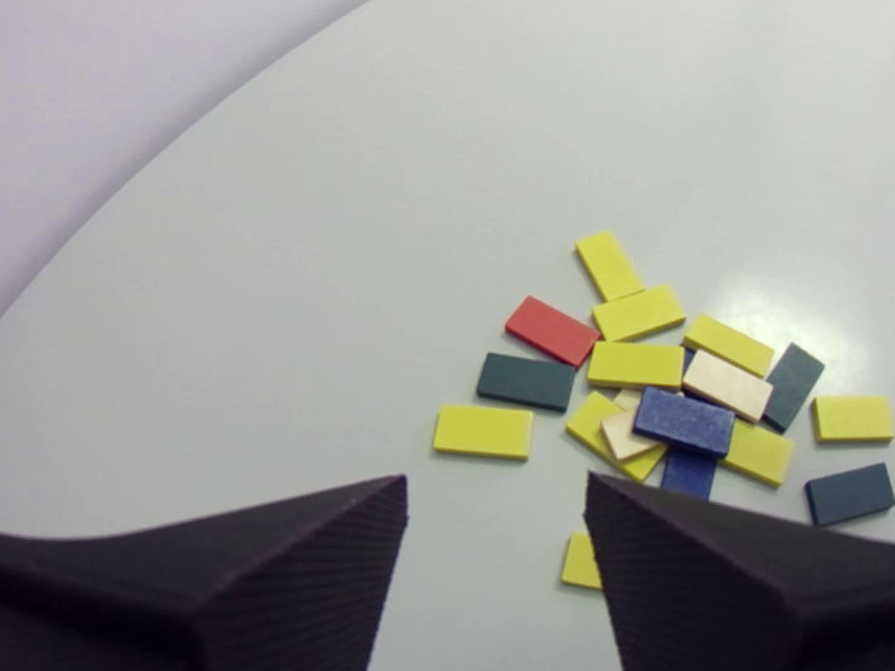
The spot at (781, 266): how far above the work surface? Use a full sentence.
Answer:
The spot at (781, 266) is 0.0cm above the work surface.
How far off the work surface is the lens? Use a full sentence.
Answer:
The lens's height over the work surface is 23.8cm.
